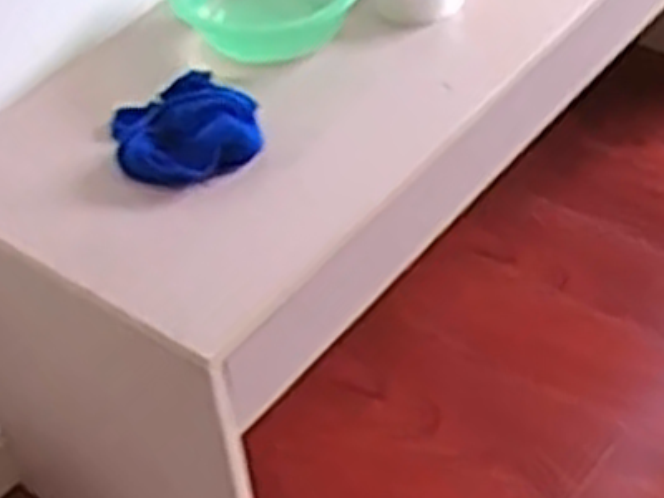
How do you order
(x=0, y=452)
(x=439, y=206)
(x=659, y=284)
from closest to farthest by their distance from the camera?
1. (x=439, y=206)
2. (x=0, y=452)
3. (x=659, y=284)

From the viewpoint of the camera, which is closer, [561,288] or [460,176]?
[460,176]

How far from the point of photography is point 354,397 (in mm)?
1554

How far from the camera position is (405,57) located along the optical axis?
138.9 centimetres

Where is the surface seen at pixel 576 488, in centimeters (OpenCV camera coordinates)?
(28.0, 27.4, 151.2)

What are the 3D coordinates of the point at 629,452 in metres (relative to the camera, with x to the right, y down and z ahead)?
(0.350, 0.238, 1.551)

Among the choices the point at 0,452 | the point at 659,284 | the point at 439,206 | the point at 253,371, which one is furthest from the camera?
the point at 659,284

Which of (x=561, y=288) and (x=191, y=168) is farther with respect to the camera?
(x=561, y=288)

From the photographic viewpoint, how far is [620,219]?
182.2cm

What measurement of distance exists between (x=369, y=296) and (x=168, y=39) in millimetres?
390

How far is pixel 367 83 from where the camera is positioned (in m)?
1.372

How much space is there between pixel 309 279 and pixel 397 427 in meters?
0.437

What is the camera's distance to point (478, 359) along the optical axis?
5.397 ft

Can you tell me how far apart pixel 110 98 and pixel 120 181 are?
129mm

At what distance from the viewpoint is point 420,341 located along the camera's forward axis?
1654 mm

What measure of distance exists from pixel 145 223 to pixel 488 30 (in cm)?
43.8

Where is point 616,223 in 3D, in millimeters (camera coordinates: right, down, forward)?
(394, -36, 1818)

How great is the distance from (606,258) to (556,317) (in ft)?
0.431

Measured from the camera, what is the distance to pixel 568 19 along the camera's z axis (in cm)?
138.2

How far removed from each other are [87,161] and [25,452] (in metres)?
0.367

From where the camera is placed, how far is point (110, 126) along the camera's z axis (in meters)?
1.285

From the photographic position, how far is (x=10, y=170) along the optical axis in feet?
4.164

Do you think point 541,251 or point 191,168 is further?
point 541,251
